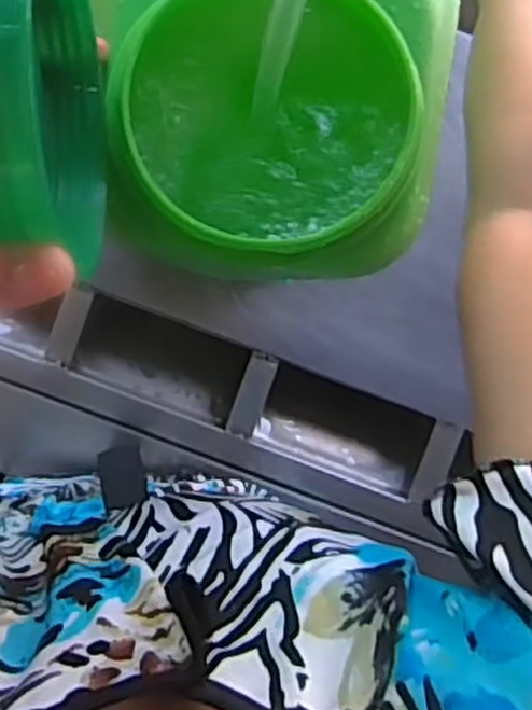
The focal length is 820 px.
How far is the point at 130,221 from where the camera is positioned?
13.14 inches

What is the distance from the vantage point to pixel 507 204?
41.4cm

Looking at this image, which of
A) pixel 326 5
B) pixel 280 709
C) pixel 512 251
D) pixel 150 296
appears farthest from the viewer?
pixel 150 296

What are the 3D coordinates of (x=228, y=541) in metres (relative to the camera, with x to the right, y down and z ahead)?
(-0.016, 0.073, 0.341)

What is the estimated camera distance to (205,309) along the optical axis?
73.2 centimetres

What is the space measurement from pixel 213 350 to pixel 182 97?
48.5cm

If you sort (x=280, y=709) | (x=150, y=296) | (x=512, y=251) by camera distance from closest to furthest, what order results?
(x=280, y=709) → (x=512, y=251) → (x=150, y=296)

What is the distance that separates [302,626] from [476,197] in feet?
0.82

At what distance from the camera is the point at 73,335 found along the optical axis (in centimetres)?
72.0

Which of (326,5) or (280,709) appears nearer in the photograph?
(280,709)

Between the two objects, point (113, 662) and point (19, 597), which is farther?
point (19, 597)

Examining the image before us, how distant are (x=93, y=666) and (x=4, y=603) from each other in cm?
5.7

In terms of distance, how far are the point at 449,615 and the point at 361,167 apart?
16.3 centimetres

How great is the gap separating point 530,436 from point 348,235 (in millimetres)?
100

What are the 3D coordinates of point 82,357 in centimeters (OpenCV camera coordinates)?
(-17.3, 0.1, 76.4)

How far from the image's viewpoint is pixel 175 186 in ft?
1.08

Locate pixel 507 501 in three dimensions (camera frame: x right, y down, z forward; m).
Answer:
(0.078, 0.046, 0.282)

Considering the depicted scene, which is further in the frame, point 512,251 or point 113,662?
point 512,251

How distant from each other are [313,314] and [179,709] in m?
0.49

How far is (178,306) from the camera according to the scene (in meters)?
0.73

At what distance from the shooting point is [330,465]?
77.5cm

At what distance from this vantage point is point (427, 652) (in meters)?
0.27

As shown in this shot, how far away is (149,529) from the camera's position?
354 mm
